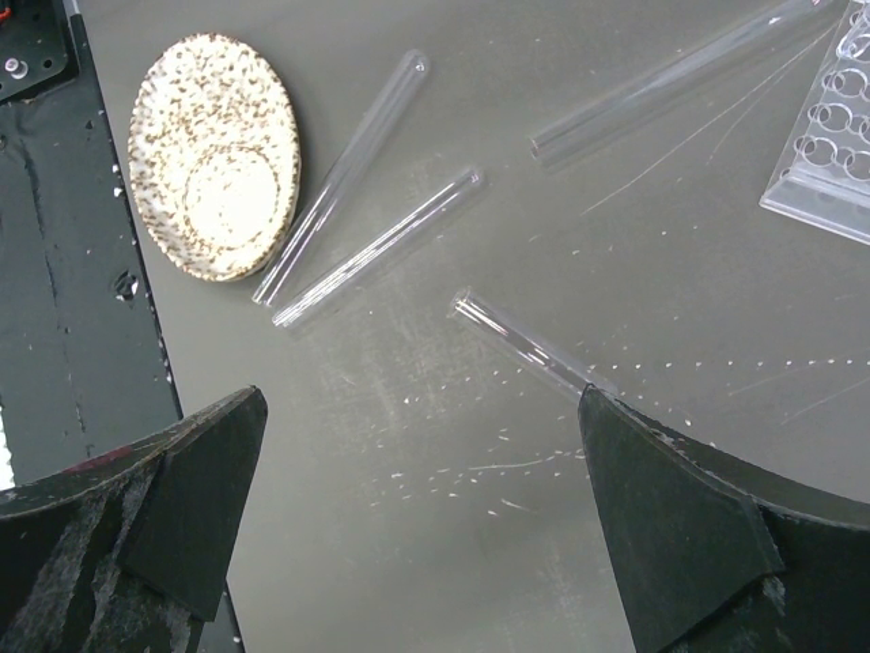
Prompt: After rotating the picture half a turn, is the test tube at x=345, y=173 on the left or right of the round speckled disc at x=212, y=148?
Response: Left.

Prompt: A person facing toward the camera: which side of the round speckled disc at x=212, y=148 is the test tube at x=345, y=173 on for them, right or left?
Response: Left.

